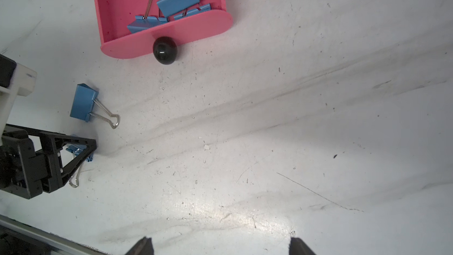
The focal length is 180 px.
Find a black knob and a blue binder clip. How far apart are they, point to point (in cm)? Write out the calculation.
Black knob: at (165, 47), depth: about 22.3 cm
Blue binder clip: at (85, 97), depth: about 27.9 cm
Offset across the image: about 14.6 cm
Depth offset = 27.9 - 22.3 = 5.6 cm
Distance = sqrt(offset across the image^2 + depth offset^2) = sqrt(14.6^2 + 5.6^2) = 15.6 cm
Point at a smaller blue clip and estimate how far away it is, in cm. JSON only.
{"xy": [141, 23], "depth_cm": 24.6}
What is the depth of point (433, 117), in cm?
18.5
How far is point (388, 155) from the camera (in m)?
0.195
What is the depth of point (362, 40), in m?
0.199
